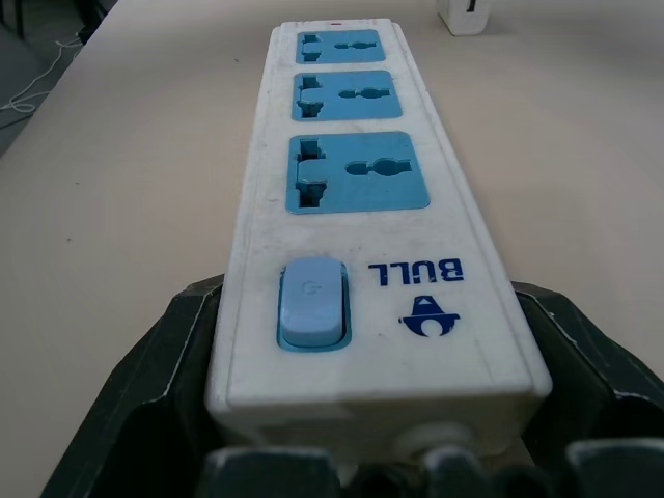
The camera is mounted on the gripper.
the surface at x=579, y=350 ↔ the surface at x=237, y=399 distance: 0.053 metres
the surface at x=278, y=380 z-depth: 0.062 metres
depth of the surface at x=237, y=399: 0.060 metres
